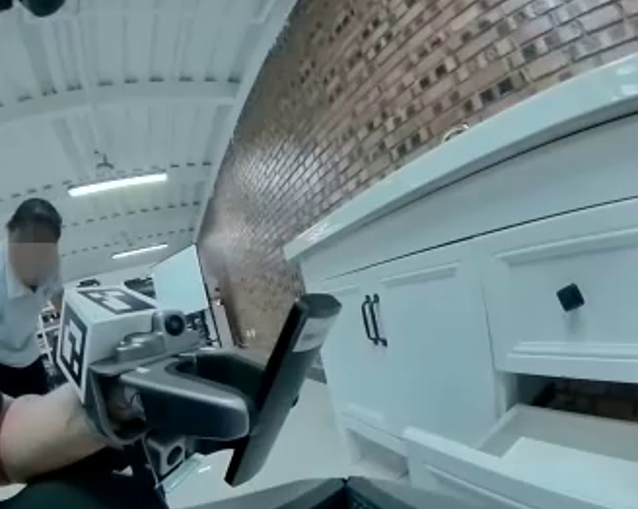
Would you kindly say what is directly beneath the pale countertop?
White cabinetry with doors and drawers is beneath the countertop.
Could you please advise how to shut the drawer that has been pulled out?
Push its front gently inward.
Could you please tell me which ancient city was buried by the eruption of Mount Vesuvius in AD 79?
Pompeii was buried by the eruption of Mount Vesuvius in AD 79.
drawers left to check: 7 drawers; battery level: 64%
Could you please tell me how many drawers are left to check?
7 drawers
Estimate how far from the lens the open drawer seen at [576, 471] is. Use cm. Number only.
24
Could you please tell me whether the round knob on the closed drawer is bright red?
It's actually black and squarish.
